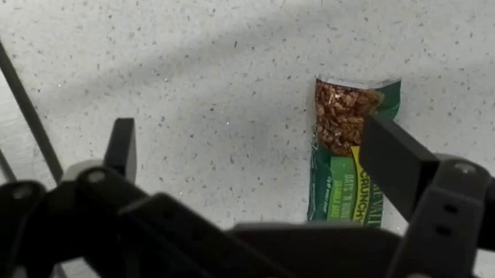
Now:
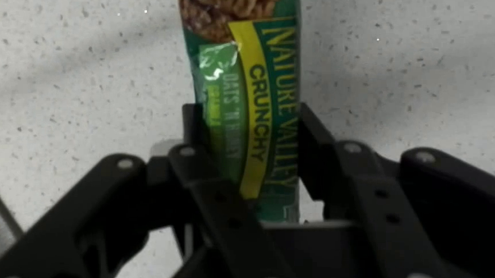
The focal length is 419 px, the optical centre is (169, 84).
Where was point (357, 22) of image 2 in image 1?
hidden
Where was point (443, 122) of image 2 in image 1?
out of view
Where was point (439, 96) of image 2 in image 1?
out of view
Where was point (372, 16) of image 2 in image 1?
hidden
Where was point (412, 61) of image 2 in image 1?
hidden
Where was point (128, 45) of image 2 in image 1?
[263, 187]
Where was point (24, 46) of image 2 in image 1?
[176, 184]
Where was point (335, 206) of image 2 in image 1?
on the gripper
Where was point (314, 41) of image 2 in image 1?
hidden
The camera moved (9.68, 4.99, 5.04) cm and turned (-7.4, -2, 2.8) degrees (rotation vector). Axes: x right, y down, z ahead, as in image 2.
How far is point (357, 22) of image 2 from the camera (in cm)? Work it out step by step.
Match in image 1: hidden, so can't triangulate
Depth by eye ≈ 22.2 cm
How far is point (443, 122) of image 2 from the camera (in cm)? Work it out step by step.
Match in image 1: out of view, so can't triangulate
Depth by eye ≈ 24.2 cm
